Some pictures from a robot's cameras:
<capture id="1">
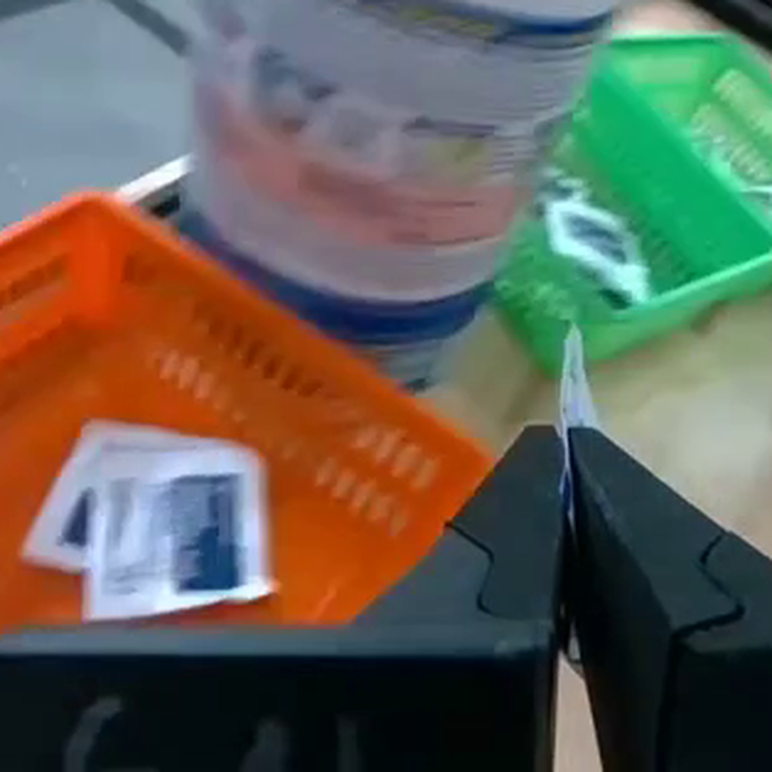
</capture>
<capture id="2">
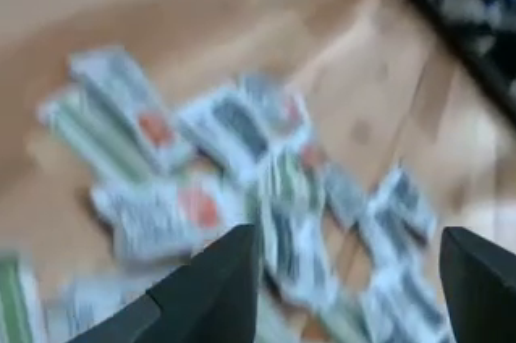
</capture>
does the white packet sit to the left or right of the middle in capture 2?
left
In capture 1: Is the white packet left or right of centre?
left
